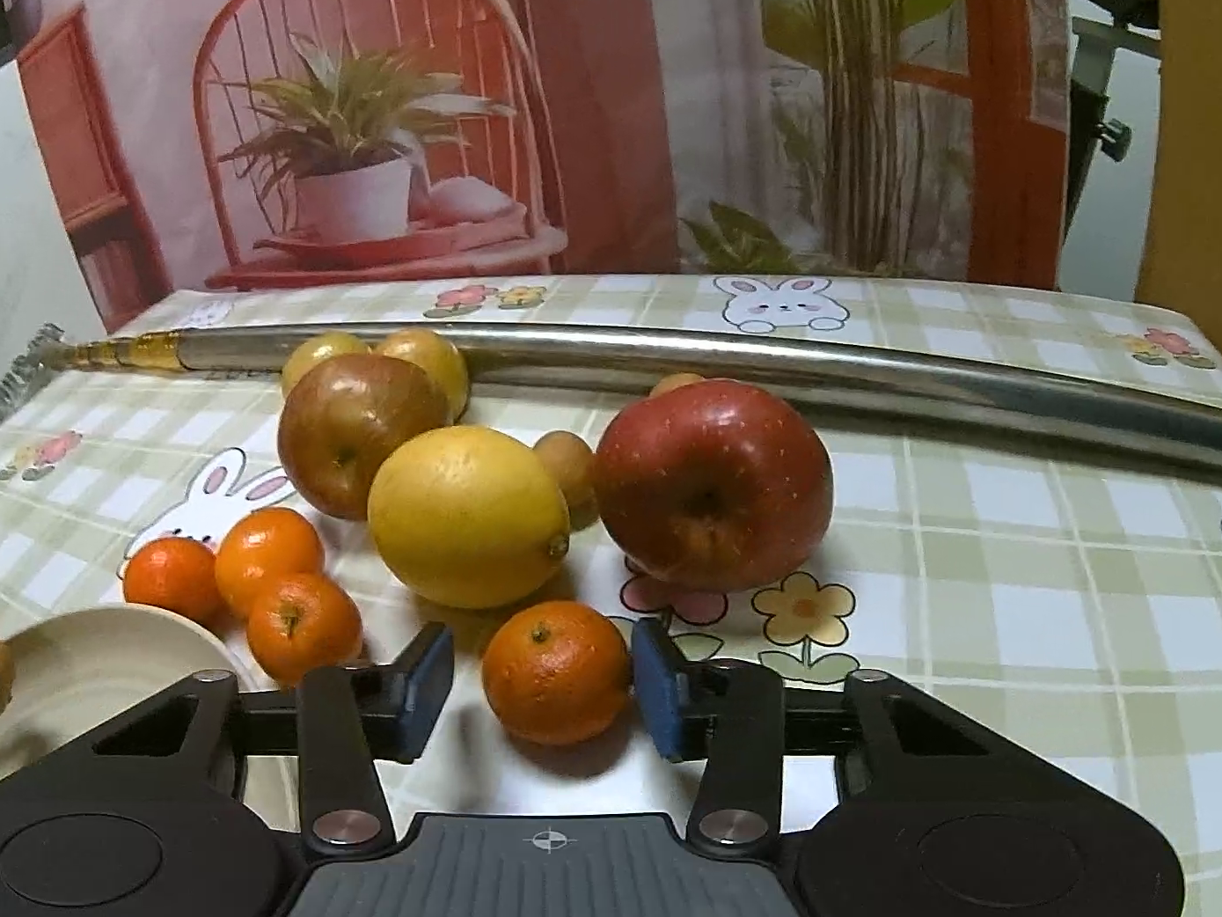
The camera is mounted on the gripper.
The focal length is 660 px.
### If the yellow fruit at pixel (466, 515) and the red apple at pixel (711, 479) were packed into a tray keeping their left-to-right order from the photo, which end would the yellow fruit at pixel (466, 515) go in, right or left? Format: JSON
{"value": "left"}

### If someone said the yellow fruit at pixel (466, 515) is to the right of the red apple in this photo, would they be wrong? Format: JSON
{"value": "yes"}

